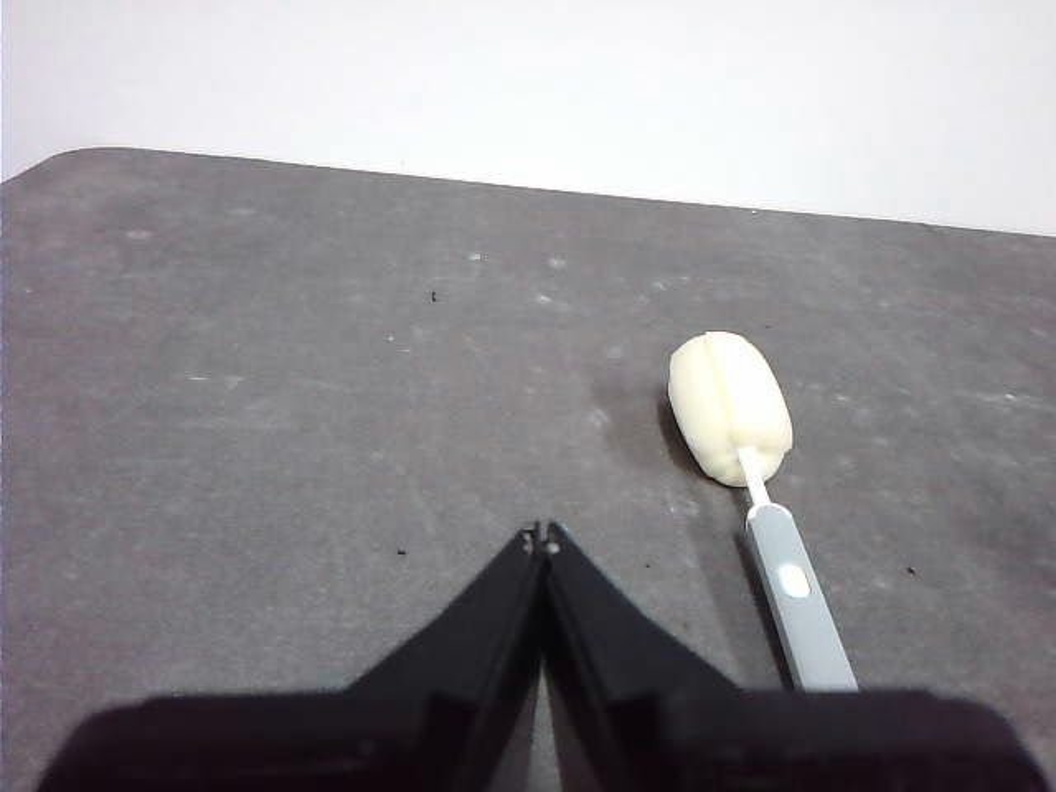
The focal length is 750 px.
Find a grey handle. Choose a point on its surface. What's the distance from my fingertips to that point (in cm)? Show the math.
Where the fingertips would meet: pixel (540, 548), depth ≈ 13.3 cm
Grey handle: pixel (815, 655), depth ≈ 25.4 cm
Forward = object depth - fingertip depth = 25.4 - 13.3 = 12.1 cm
Right of the fingertips ≈ 9.3 cm
Down from the fingertips ≈ 6.1 cm
Straight-line distance = sqrt(forward^2 + right^2 + down^2) = sqrt(12.1^2 + 9.3^2 + 6.1^2) = 16.4 cm
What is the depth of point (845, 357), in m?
0.497
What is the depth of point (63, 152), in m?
0.665
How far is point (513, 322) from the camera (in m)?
0.480
